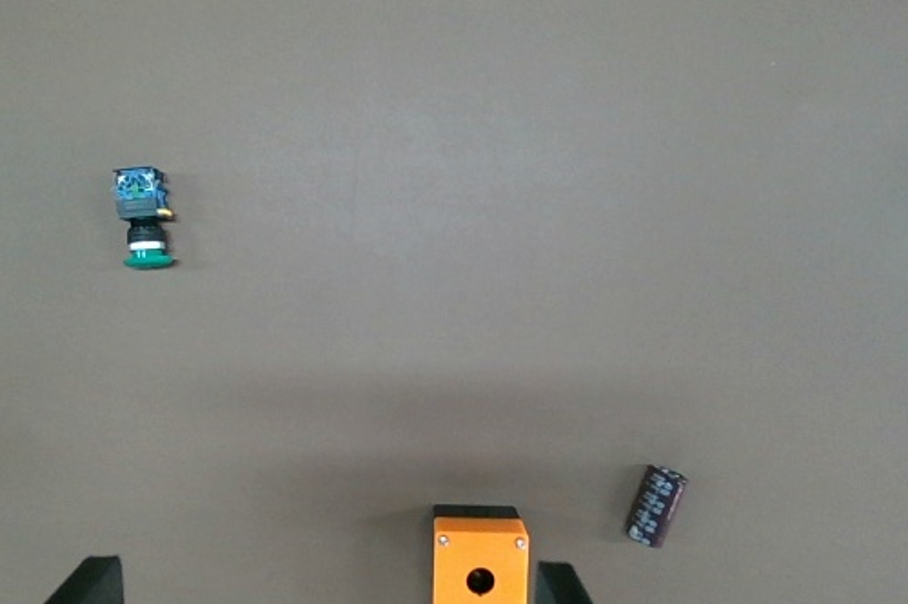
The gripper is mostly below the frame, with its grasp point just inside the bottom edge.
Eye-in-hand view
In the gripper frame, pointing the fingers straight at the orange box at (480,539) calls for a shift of 9.0 centimetres right and 15.0 centimetres down.
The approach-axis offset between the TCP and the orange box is 36.3 centimetres.
